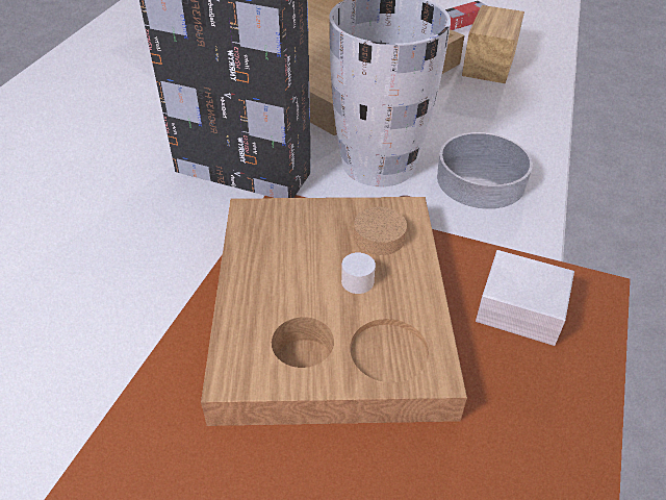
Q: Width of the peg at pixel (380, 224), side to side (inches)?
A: 1.6
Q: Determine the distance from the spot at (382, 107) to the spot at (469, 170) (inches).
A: 5.0
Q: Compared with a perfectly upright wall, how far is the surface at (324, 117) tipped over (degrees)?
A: 0
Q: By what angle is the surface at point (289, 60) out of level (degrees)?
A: 90
